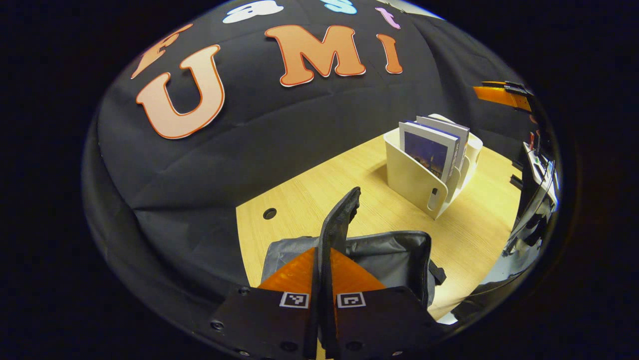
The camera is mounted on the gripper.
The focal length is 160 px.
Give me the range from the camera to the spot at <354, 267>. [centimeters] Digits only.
10.0
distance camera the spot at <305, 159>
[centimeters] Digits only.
65.9
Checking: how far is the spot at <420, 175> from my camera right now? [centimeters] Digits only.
34.4
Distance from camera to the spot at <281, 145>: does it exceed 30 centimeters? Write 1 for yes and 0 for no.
1
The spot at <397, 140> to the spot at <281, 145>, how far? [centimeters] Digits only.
41.1
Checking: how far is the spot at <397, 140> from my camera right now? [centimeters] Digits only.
44.6
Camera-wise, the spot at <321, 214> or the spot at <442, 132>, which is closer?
spot at <442, 132>
